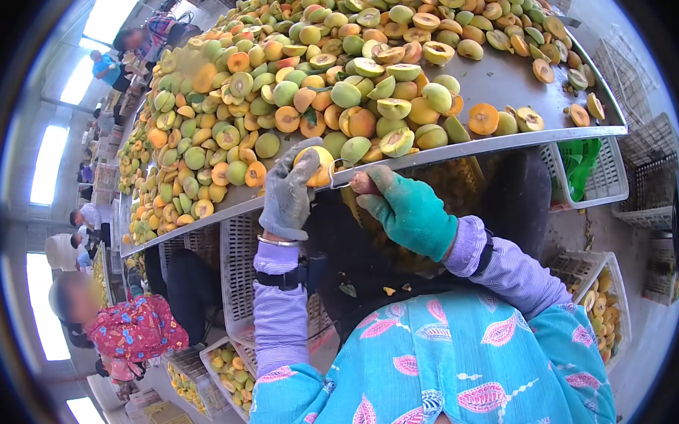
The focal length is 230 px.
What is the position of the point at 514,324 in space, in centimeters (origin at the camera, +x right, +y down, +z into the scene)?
(20.6, 13.1, 18.0)

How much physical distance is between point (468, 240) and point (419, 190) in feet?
0.269

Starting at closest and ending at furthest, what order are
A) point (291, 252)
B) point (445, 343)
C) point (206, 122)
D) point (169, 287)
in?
point (445, 343) → point (291, 252) → point (206, 122) → point (169, 287)

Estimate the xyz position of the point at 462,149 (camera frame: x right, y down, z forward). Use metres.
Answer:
(0.196, -0.103, 0.312)

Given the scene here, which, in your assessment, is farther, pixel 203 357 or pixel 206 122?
pixel 203 357

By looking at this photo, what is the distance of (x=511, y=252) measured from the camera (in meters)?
0.220

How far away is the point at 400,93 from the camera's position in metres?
0.356

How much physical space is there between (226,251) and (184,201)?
0.807 ft

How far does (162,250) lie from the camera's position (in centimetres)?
85.7

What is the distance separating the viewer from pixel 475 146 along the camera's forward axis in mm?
305

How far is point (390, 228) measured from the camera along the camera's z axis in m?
0.256

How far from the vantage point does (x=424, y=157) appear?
33.5 cm

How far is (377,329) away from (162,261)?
110.4cm

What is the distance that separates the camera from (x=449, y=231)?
0.237 metres

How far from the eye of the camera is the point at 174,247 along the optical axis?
0.953 m

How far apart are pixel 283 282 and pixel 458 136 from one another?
0.361m

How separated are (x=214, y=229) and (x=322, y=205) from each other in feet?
2.421

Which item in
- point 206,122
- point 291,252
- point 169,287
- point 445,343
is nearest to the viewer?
point 445,343

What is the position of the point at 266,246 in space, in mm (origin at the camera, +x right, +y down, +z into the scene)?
(-103, 48, 306)

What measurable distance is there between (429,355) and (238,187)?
1.773 ft

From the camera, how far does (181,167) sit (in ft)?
1.768
